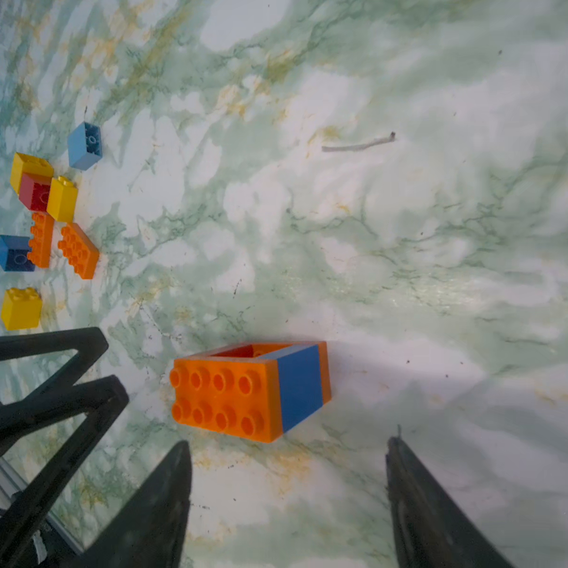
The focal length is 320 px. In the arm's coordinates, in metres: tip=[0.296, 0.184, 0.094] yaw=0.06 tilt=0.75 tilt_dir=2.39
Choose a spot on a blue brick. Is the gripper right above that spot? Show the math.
Blue brick: pixel (300, 388)
Where the gripper would land: (378, 392)
Error right in the image ≈ -0.029 m
Error up in the image ≈ 0.004 m
Image right, in the arm's axes = (cos(yaw), sin(yaw)) = (cos(0.06), sin(0.06)) = (0.998, 0.060)
Image up, in the arm's axes = (-sin(yaw), cos(yaw)) = (-0.060, 0.998)
Move = error right · image right + error up · image up = -0.029 · (0.998, 0.060) + 0.004 · (-0.060, 0.998) = (-0.029, 0.002) m
Goal = tip + move = (0.296, 0.184) + (-0.029, 0.002) = (0.267, 0.186) m
Length of the move = √((-0.029)² + 0.002²) = 0.029 m
Lined up (within 0.02 m)? 0.029 ≥ 0.02, so no
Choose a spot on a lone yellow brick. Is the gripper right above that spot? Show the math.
Lone yellow brick: pixel (22, 308)
Where the gripper would land: (378, 392)
Error right in the image ≈ -0.426 m
Error up in the image ≈ 0.032 m
Image right, in the arm's axes = (cos(yaw), sin(yaw)) = (cos(0.06), sin(0.06)) = (0.998, 0.060)
Image up, in the arm's axes = (-sin(yaw), cos(yaw)) = (-0.060, 0.998)
Move = error right · image right + error up · image up = -0.426 · (0.998, 0.060) + 0.032 · (-0.060, 0.998) = (-0.427, 0.006) m
Goal = tip + move = (0.296, 0.184) + (-0.427, 0.006) = (-0.131, 0.190) m
Length of the move = √((-0.427)² + 0.006²) = 0.427 m
Lined up (within 0.02 m)? 0.427 ≥ 0.02, so no
